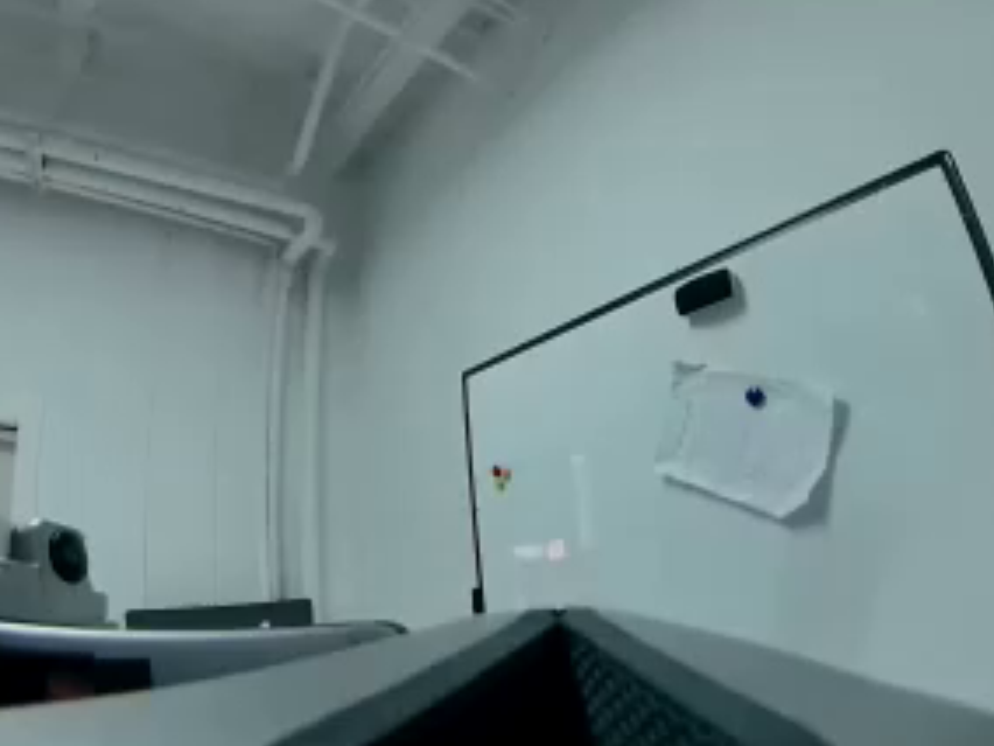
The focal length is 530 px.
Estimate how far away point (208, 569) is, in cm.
192.8
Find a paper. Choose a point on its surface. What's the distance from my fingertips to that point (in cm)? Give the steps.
Where the fingertips would meet: at (519, 608), depth ~ 10.7 cm
Paper: at (750, 443), depth ~ 80.6 cm
Forward = object depth - fingertip depth = 80.6 - 10.7 = 69.9 cm
Right of the fingertips ~ 32.3 cm
Down from the fingertips ~ 7.9 cm
Straight-line distance = sqrt(forward**2 + right**2 + down**2) = sqrt(69.9**2 + 32.3**2 + 7.9**2) = 77.4 cm
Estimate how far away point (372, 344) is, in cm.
251.8
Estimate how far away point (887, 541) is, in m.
0.633
